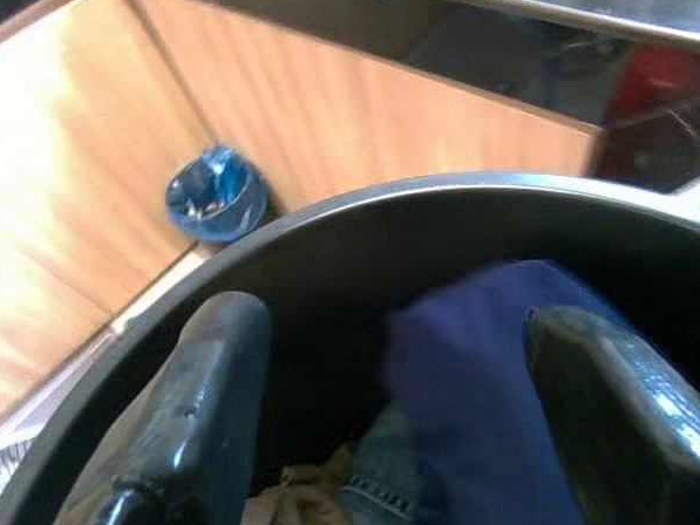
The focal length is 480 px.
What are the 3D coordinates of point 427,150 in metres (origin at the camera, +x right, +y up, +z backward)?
(0.102, 0.148, -0.630)

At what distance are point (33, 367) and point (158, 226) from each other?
0.468m

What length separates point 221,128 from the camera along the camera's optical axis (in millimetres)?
1133

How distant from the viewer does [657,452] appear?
6.0 cm

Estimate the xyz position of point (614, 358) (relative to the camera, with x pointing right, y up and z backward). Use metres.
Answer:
(0.040, -0.015, -0.071)

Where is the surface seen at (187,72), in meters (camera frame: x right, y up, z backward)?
(-0.344, 0.403, -1.011)

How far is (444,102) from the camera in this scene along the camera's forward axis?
1.725ft

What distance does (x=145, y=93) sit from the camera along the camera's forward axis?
3.377 ft

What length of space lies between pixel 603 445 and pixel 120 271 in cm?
131.2

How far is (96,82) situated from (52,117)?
0.359 feet

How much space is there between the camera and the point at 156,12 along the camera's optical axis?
2.928 feet

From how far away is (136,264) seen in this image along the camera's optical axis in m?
1.248

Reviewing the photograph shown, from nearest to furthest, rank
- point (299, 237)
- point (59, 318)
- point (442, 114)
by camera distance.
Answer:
point (299, 237)
point (442, 114)
point (59, 318)

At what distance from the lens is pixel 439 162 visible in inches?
24.92

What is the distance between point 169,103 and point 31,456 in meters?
1.058

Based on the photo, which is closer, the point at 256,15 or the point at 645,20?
the point at 645,20

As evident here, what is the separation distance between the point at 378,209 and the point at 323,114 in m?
0.592

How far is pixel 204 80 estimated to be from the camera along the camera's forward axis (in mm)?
980

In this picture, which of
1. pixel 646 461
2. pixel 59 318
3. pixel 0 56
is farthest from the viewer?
pixel 59 318

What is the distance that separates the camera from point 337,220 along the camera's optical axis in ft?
0.686

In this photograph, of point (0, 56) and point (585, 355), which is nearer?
point (585, 355)

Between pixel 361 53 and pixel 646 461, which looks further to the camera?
pixel 361 53

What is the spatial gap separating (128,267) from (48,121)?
1.384 feet
